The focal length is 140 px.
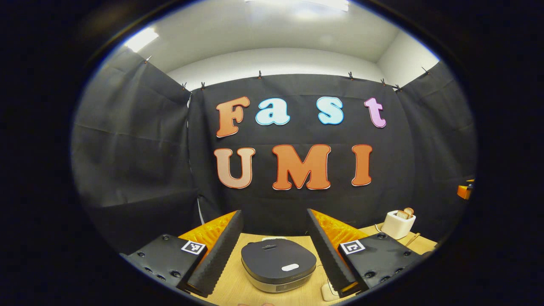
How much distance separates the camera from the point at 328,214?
629 mm

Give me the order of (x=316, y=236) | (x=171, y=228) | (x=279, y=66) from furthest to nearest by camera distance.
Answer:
(x=279, y=66) > (x=171, y=228) > (x=316, y=236)

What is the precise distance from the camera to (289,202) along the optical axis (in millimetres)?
652

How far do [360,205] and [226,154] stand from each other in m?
0.83

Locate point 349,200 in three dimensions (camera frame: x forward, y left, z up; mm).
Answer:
(627, -435, -298)

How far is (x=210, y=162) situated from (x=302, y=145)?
0.54 metres

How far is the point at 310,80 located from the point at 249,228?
105.2 centimetres

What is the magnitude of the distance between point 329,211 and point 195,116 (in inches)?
41.52

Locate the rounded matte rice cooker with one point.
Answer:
(278, 264)

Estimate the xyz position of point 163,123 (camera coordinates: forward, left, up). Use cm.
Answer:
(65.5, 70.2, 22.6)

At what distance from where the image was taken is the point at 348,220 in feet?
2.01

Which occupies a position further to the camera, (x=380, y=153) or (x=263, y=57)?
(x=263, y=57)

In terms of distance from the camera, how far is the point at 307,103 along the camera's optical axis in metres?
0.69

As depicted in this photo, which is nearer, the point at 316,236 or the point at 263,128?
the point at 316,236

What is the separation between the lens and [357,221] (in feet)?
1.99

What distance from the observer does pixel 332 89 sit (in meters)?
0.69

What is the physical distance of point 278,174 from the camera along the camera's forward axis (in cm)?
66.8

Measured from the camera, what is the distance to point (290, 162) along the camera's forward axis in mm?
668
